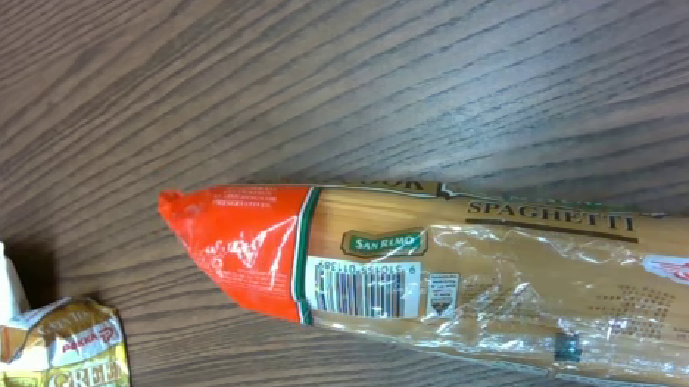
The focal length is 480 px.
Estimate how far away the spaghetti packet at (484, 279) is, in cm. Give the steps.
True size ≈ 6.3 cm
Edge pixels: (475, 358), (495, 199)
Size in pixels = √((495 − 475)² + (358 − 199)²) = 160 px
Depth = focal length × true size / size in pixels = 480 × 6.3 / 160 = 18.9 cm
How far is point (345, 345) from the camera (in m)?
0.25
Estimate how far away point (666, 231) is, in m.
0.15
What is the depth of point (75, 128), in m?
0.28
